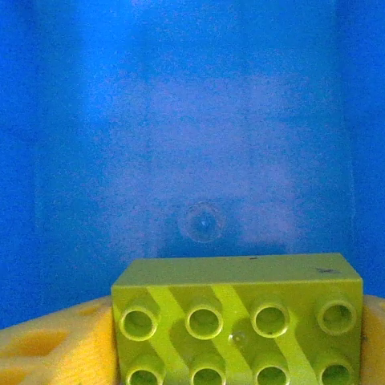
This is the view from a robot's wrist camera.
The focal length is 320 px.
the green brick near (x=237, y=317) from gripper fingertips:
0.4 inches
